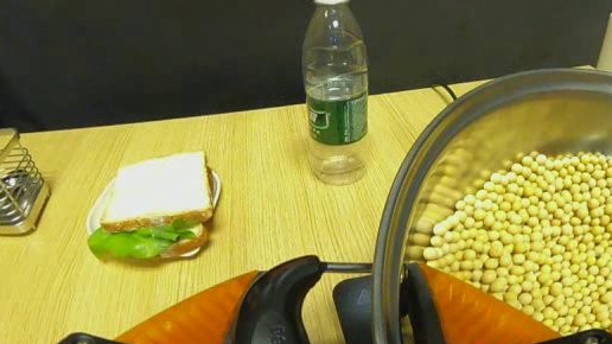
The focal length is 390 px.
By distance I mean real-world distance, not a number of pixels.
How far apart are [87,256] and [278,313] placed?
7.65 inches

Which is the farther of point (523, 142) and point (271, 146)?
point (271, 146)

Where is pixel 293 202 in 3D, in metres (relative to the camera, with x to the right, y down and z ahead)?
(-0.009, 0.026, 0.281)

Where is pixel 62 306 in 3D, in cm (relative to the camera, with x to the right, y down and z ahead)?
(-15.8, 11.2, 19.9)

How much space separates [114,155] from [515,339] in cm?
36.1

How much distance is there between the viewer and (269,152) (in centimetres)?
33.5

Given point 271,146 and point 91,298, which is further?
point 271,146

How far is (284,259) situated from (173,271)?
0.237ft

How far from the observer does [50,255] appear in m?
0.234

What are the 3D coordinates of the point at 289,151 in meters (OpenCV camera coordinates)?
(-0.014, -0.020, 0.335)

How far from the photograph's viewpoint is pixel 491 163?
0.191m

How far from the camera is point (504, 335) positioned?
0.287ft

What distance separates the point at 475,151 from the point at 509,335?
11.9 cm

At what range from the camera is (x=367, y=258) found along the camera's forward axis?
23.2cm

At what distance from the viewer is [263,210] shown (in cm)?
27.6

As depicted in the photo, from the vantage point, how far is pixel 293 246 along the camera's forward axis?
24.7 cm

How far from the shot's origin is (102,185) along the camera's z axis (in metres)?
0.303

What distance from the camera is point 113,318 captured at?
19.7 centimetres

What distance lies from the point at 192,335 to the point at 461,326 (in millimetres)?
75

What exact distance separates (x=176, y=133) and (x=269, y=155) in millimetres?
112
